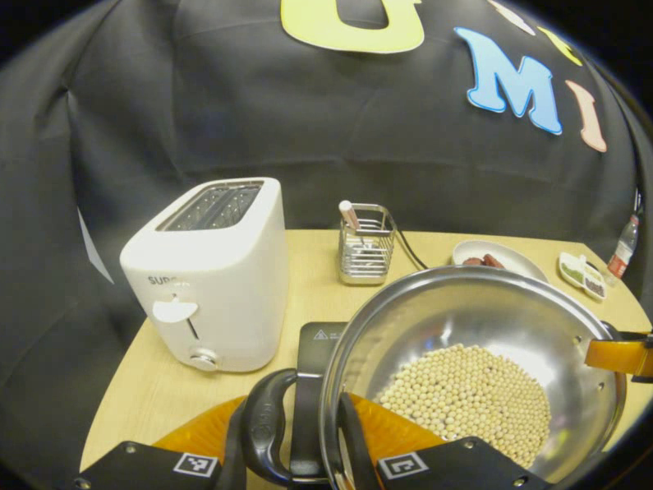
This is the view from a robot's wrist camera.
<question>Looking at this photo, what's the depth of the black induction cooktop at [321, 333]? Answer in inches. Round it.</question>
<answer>Approx. 10 in.</answer>
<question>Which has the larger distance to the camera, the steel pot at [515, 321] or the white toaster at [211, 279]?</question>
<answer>The steel pot.</answer>
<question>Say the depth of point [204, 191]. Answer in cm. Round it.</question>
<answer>Approx. 30 cm.</answer>
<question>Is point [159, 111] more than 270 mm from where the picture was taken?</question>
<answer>Yes.</answer>
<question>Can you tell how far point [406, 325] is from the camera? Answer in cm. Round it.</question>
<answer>Approx. 21 cm.</answer>
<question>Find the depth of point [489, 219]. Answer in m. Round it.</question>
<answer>Approx. 0.63 m.</answer>
